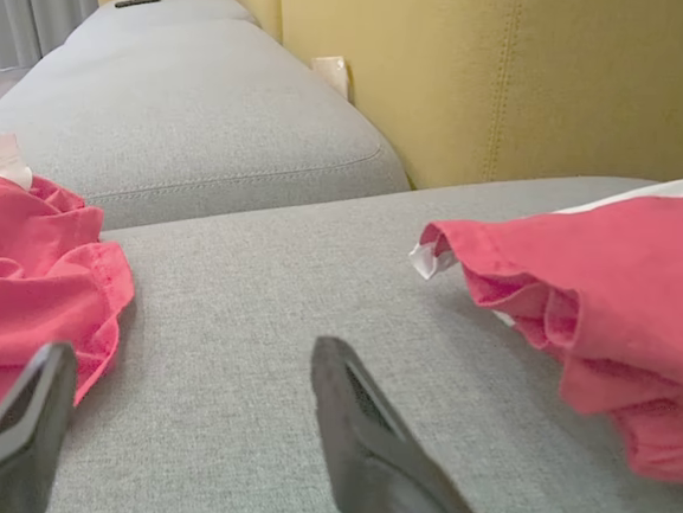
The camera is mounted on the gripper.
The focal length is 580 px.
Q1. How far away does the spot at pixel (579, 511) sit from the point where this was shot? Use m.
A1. 0.196 metres

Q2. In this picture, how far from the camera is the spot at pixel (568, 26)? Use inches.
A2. 21.2 inches

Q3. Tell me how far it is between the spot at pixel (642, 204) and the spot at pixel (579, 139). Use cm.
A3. 30.7 centimetres

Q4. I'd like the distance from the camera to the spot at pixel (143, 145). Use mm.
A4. 612 millimetres

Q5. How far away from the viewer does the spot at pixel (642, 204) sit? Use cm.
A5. 29.8 centimetres

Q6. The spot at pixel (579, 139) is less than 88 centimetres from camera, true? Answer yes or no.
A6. yes

